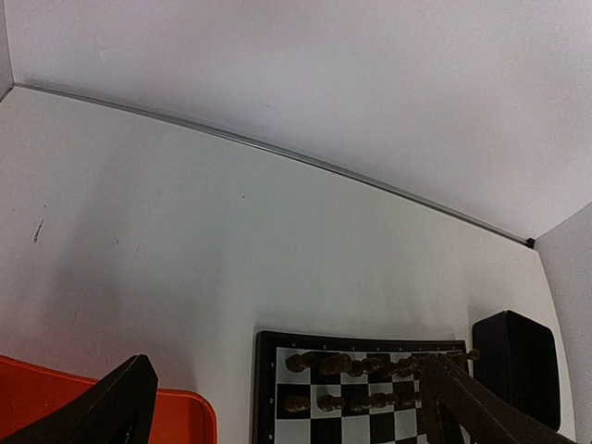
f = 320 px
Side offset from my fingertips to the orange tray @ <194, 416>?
Around 7.5 cm left.

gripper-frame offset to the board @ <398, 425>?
It needs 11.2 cm right, 21.2 cm down and 8.2 cm forward.

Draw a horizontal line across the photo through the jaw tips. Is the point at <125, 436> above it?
No.

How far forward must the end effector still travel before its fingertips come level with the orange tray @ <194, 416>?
The orange tray @ <194, 416>: 6.2 cm.

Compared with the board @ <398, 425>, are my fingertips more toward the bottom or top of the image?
The fingertips are closer to the top edge than the board @ <398, 425>.

